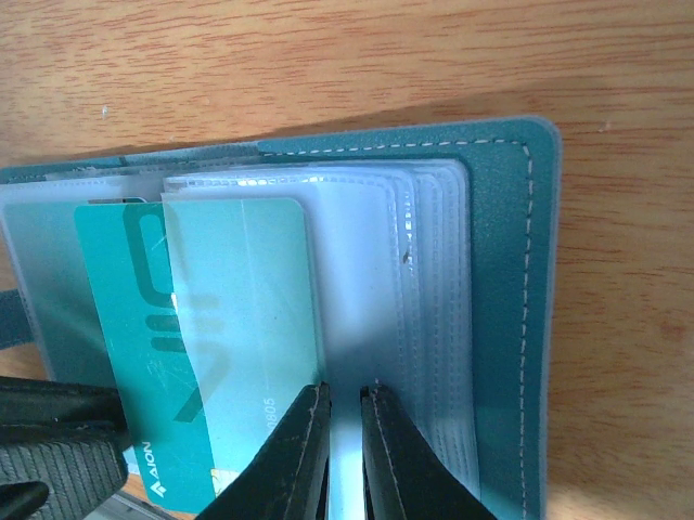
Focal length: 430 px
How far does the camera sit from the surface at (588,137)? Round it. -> 7 centimeters
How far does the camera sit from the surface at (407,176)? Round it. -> 7 centimeters
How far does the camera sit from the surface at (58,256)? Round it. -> 12 centimeters
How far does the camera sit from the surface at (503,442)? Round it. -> 9 centimeters
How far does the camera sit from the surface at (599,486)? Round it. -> 9 centimeters
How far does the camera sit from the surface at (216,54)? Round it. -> 9 centimeters
